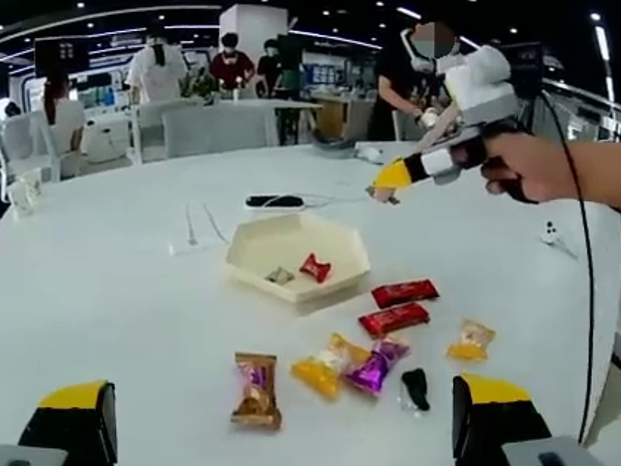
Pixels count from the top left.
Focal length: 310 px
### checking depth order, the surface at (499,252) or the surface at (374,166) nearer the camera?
the surface at (499,252)

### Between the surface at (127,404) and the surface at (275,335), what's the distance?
180 mm

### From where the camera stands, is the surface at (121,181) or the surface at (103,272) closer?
the surface at (103,272)

